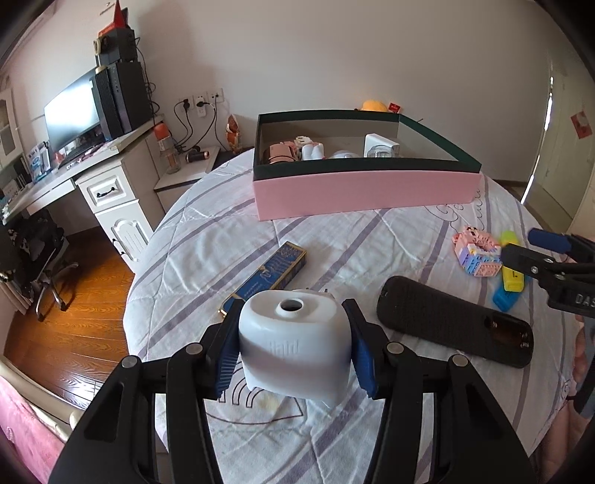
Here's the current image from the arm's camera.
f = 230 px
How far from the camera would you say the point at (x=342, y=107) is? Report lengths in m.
1.168
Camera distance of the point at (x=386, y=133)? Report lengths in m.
0.397
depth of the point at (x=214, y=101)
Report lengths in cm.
103.6
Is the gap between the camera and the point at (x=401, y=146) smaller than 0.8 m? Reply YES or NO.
YES
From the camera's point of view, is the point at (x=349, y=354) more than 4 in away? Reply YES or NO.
NO
